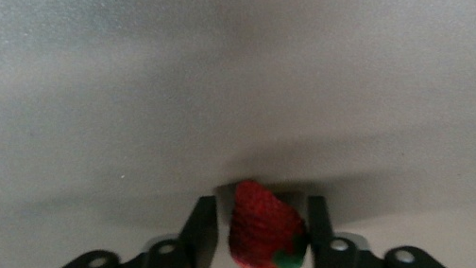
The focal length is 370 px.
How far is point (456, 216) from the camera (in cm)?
16.0
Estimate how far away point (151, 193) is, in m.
0.16
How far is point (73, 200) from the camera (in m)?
0.16
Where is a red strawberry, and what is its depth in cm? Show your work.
Location: (260, 238)
Opposite edges: (231, 211), (302, 262)
Apparent size = √((302 - 231)² + (262 - 211)²) = 87 px
Real size ≈ 3.3 cm
Distance = focal length × real size / apparent size = 370 × 3.3 / 87 = 14.0 cm
